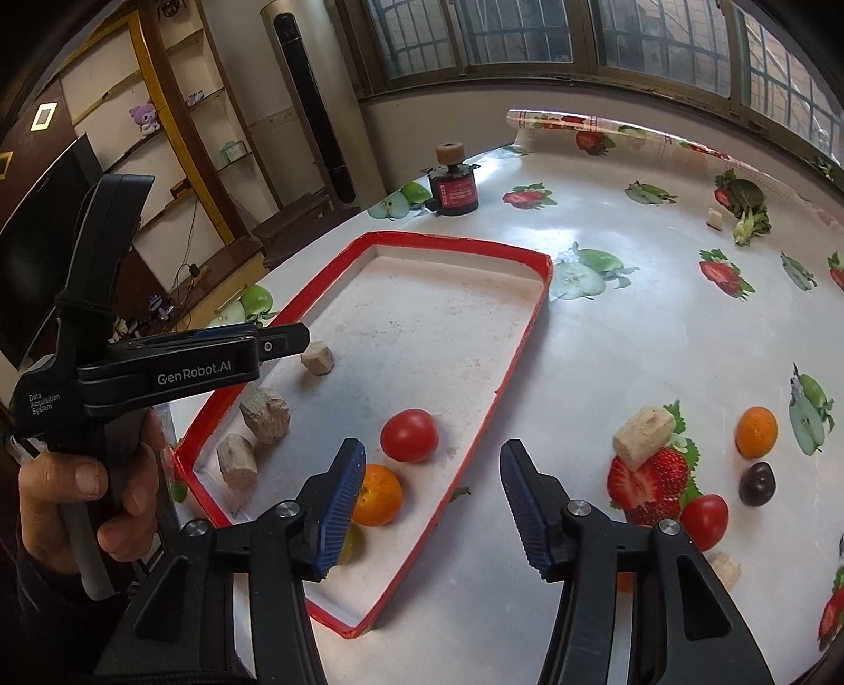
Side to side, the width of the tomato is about 1.3 inches.
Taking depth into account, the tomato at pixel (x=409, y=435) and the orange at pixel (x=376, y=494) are 1.5 inches apart.
